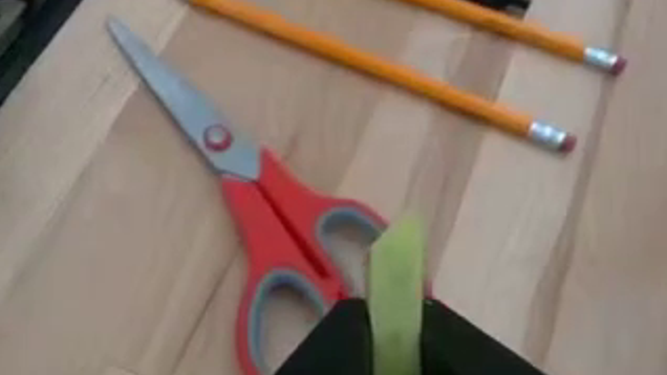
Is the spot at 647,49 less than 5 in out from the lens?
a. Yes
b. No
b. No
how far away is the spot at 189,118 from the camera in this shot
a. 10.4 in
b. 47.9 in
c. 22.4 in
d. 4.9 in
a. 10.4 in
camera to the spot at 533,45 distance pls
a. 8.1 in
b. 5.3 in
c. 18.4 in
d. 12.2 in
d. 12.2 in
Which is closer to the camera if you compare the spot at 164,239 and the spot at 489,78?
a. the spot at 489,78
b. the spot at 164,239
b. the spot at 164,239
The spot at 512,143 is how far from the camera?
a. 6.0 in
b. 11.2 in
c. 3.3 in
b. 11.2 in
distance the spot at 489,78 and the spot at 533,45
a. 5.0 in
b. 2.5 in
c. 1.2 in
c. 1.2 in
Depth of the spot at 496,143 from the viewer?
a. 53.5 in
b. 117.3 in
c. 24.4 in
d. 11.1 in
d. 11.1 in
